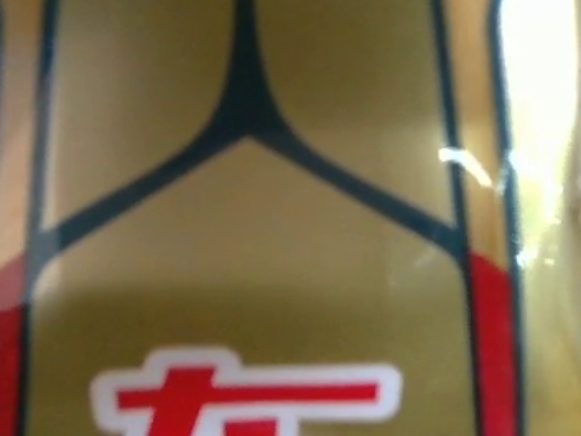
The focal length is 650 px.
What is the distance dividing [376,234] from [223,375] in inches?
0.70

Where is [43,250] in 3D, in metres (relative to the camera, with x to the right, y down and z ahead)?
(-0.021, 0.003, 0.054)

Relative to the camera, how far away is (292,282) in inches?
2.25

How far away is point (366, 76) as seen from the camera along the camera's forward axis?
0.186 ft

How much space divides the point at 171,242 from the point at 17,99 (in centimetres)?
1.8

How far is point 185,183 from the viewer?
0.055 m

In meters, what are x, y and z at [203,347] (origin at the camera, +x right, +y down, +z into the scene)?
(-0.007, 0.011, 0.056)

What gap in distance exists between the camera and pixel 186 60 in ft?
0.178

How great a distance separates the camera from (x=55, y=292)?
5.5cm

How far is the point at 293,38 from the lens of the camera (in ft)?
0.181

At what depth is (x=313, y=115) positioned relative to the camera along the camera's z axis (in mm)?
56

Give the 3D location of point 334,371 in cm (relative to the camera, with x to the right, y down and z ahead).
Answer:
(0.4, 1.3, 5.7)

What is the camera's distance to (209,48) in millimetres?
54

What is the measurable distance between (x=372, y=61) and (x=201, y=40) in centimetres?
1.5

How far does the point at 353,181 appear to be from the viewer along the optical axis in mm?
57
